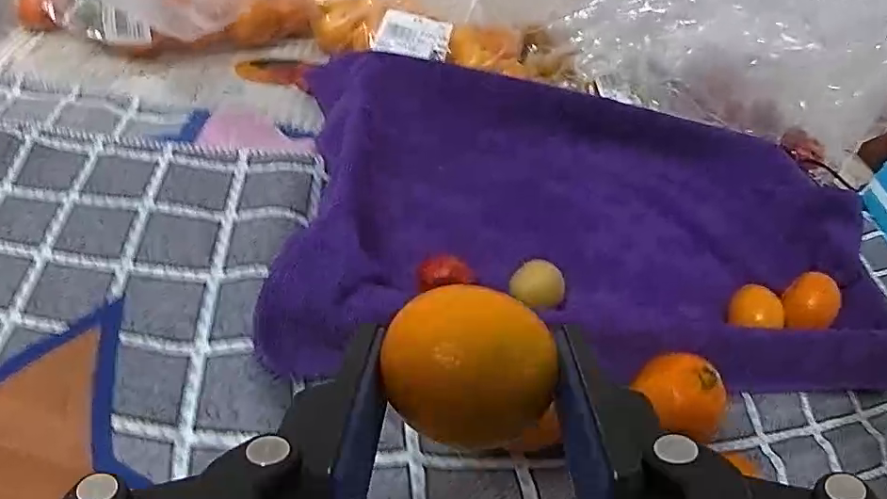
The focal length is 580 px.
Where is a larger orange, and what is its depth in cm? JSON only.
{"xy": [465, 357], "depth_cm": 10.0}
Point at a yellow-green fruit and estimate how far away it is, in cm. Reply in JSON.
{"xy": [538, 285], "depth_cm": 24.7}
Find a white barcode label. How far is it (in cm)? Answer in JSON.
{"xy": [408, 34], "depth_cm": 40.5}
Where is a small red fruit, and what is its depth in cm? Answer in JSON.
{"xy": [455, 268], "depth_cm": 23.8}
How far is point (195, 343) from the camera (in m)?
0.197
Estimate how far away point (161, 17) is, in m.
0.281
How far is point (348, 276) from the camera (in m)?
0.197
